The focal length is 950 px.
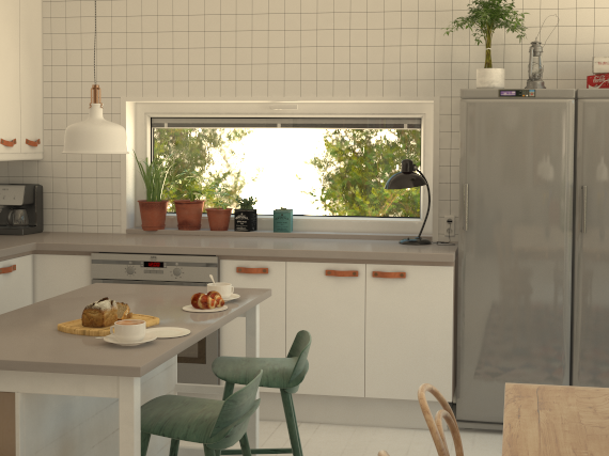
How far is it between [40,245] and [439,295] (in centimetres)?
218

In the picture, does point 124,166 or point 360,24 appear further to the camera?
point 124,166

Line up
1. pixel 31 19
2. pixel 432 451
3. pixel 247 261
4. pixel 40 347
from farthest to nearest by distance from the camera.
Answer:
pixel 31 19 > pixel 247 261 > pixel 432 451 > pixel 40 347

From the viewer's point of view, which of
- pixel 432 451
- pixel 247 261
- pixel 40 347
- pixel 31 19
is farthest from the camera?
pixel 31 19

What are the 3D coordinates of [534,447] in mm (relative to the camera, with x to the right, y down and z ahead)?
(552, 527, 2271)

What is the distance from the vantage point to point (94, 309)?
3113mm

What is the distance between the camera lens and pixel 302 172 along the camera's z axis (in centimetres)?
565

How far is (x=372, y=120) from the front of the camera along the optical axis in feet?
18.1

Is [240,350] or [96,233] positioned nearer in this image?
[240,350]

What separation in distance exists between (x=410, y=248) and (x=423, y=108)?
0.92 meters

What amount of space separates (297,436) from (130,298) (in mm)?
860

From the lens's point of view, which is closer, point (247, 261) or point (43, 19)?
point (247, 261)

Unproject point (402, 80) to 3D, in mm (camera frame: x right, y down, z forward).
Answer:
(551, -831, 5294)

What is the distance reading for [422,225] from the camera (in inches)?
205

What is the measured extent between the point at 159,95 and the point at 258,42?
673mm

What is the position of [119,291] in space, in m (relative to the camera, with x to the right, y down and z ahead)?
(-0.77, 0.26, 3.98)

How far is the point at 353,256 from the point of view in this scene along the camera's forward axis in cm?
485

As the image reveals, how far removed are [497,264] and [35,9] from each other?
122 inches

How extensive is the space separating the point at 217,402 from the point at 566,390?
1.10 m

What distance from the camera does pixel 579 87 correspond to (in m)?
5.09

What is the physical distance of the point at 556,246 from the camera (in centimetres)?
469

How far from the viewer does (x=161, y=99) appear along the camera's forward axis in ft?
18.4

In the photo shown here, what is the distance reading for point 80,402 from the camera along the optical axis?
3187mm
